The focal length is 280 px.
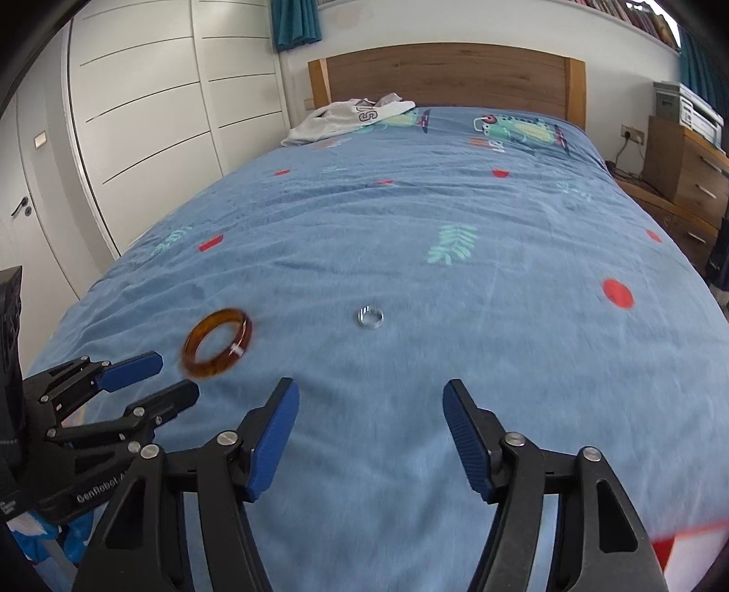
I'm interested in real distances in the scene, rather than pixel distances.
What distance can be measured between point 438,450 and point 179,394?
158 mm

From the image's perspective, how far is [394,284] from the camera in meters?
0.255

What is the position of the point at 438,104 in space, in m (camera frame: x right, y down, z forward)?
(0.351, -1.079, 1.156)

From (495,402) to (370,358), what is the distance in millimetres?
91

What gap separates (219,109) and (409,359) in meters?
1.594

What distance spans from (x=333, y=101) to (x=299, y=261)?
5.240 feet

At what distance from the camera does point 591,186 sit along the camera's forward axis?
47.2cm

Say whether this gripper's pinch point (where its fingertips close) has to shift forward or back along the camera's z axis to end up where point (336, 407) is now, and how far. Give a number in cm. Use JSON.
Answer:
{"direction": "forward", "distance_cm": 4.2}

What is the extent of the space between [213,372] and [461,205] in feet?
1.234

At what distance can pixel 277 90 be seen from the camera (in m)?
1.363

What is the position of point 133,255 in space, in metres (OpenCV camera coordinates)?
(-0.558, -0.129, 0.473)

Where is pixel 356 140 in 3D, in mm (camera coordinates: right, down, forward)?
(-53, -608, 874)

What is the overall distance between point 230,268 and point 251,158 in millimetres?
1443

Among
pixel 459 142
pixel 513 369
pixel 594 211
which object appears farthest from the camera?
pixel 459 142

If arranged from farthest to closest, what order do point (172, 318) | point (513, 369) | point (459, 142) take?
point (459, 142) → point (172, 318) → point (513, 369)

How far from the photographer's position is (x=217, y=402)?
0.598 feet

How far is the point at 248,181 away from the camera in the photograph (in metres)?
0.659

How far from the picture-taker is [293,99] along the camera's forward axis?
1.451m

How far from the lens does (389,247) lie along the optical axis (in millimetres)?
304

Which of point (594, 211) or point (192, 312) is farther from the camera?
point (594, 211)

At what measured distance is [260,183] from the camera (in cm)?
60.8

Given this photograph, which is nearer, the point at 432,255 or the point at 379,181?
the point at 432,255

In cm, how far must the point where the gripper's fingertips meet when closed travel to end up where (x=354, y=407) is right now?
4.9

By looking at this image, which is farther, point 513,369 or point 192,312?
point 192,312

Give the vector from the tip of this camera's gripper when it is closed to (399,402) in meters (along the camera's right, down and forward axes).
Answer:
(0.017, 0.022, 0.040)

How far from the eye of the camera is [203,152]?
41.10 inches

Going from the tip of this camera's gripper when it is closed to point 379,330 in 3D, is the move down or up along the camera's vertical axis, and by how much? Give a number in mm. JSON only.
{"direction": "up", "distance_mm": 21}
